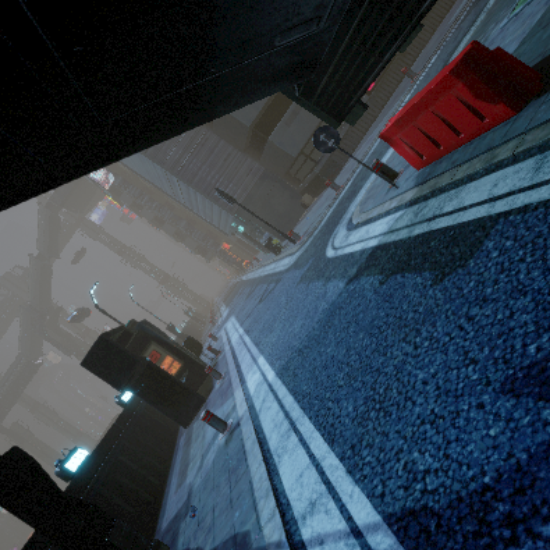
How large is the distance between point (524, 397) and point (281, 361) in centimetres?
584

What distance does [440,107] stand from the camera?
21.1 ft

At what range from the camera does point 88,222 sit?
242 feet

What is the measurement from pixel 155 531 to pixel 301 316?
532 centimetres

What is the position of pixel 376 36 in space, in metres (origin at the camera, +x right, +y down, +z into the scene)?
(0.91, -2.22, 4.33)

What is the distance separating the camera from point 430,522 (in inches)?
109

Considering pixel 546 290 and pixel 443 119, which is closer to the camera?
pixel 546 290

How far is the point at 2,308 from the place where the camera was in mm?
72686

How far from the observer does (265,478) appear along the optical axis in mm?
5402

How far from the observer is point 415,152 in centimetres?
772

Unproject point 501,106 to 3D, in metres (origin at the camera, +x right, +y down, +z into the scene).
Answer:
(2.61, -1.98, 5.68)

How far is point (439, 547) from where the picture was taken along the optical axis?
2609 mm

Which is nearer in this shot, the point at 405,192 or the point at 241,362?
the point at 405,192

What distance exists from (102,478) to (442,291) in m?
8.28

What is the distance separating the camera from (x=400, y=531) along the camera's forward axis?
2945 millimetres

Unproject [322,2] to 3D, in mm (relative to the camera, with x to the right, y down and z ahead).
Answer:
(371, -2286, 3838)

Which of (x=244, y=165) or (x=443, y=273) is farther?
(x=244, y=165)

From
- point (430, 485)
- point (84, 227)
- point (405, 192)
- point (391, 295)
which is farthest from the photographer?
point (84, 227)

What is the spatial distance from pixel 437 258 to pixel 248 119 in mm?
16680

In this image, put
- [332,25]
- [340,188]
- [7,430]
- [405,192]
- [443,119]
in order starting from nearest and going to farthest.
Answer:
[332,25], [443,119], [405,192], [340,188], [7,430]

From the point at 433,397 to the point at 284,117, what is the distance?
18.6 meters

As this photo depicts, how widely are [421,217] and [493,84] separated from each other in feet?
5.83

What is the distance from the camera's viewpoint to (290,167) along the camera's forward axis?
2317cm
